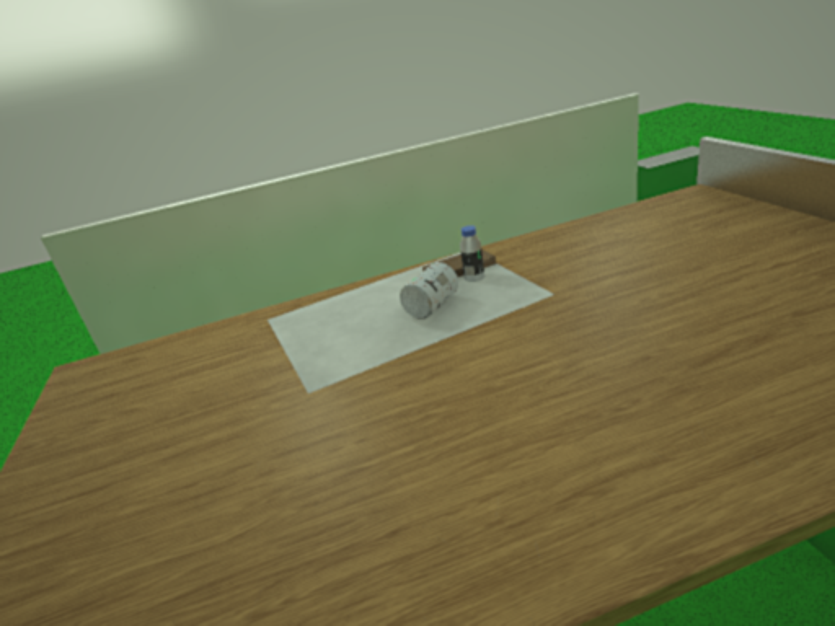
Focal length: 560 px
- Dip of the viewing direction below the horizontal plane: 28 deg
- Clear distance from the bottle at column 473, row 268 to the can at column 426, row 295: 63 mm
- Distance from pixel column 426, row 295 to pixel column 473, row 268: 176 mm
